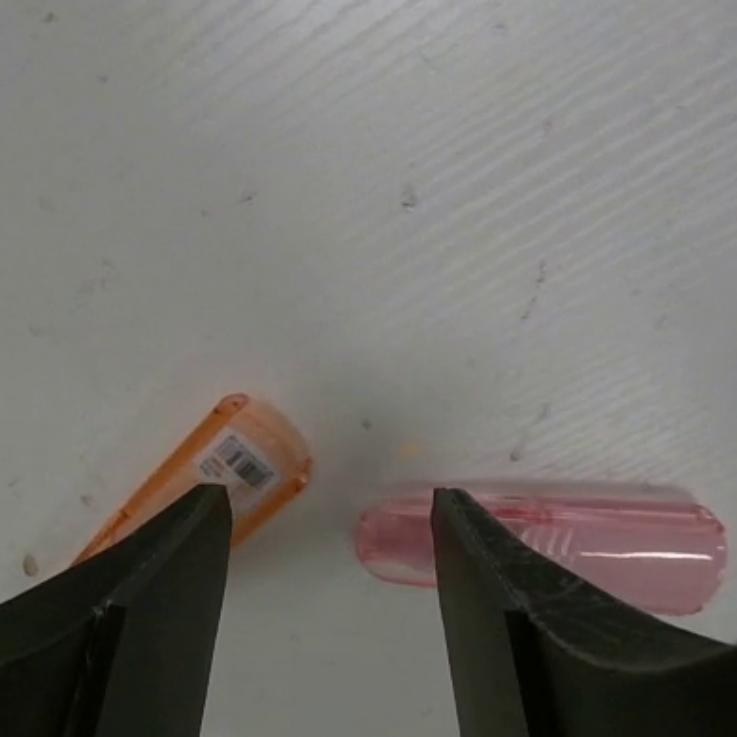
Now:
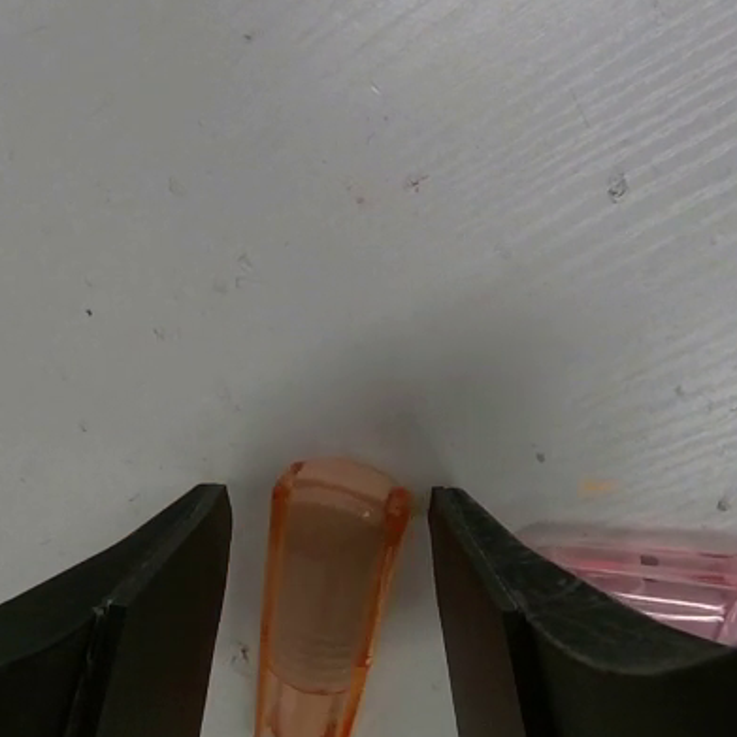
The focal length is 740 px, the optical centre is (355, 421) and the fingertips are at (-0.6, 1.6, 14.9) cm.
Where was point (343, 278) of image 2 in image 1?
[194, 277]
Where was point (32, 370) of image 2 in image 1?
out of view
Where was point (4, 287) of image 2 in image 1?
out of view
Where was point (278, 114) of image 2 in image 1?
[131, 141]
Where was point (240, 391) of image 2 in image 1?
[109, 380]
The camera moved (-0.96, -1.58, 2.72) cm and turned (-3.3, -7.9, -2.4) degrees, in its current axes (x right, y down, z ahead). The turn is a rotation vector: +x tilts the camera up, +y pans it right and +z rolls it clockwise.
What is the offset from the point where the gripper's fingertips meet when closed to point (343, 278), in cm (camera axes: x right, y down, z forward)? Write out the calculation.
Same point in image 1: (194, 277)
Lens distortion: small
Corrected for the turn = (194, 277) rotated by (3.3, 7.9, 2.4) degrees = (304, 231)
Disparity in y = 231 − 278 = -47 px
Pixels from centre = 231 − 421 = -190 px
Depth = (focal length × move down − pixels from centre × move ahead) ÷ disparity = (740 × (-1.58) − (-190) × 2.72) ÷ (-47) = (-1169.2 − (-516.8)) ÷ (-47) = -652.4 ÷ (-47) = 13.9 cm
Right of the camera = (x − centre x) × depth ÷ focal length = (343 − 355) × 13.9 ÷ 740 = -0.2 cm
Down from the camera = (y − centre y) × depth ÷ focal length = (278 − 421) × 13.9 ÷ 740 = -2.7 cm
Offset = (right, down, depth) − fingertips = (-0.2, -2.7, 13.9) − (-0.6, 1.6, 14.9) = (0.4, -4.3, -1.0) cm
Between the fingers? no
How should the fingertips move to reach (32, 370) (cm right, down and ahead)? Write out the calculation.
Same point in image 1: out of view, so can't triangulate
Depth ≈ 15.6 cm
Right of the camera = (x − centre x) × depth ÷ focal length = (32 − 355) × 15.6 ÷ 740 = -6.8 cm
Down from the camera = (y − centre y) × depth ÷ focal length = (370 − 421) × 15.6 ÷ 740 = -1.1 cm
Offset = (right, down, depth) − fingertips = (-6.8, -1.1, 15.6) − (-0.6, 1.6, 14.9) = (-6.2, -2.7, 0.7) cm
Between the fingers? no
